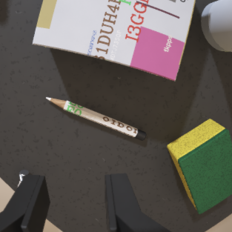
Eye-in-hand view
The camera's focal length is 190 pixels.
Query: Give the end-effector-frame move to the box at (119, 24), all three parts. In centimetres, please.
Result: To get to the box at (119, 24): 2.6cm right, 8.1cm up and 6.6cm forward.
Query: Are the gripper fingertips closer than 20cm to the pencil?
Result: Yes
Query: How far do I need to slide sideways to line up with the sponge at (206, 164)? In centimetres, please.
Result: Approximately 12.9cm right.
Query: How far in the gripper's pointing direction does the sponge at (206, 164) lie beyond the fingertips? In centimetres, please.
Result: About 8.4cm along the axis.
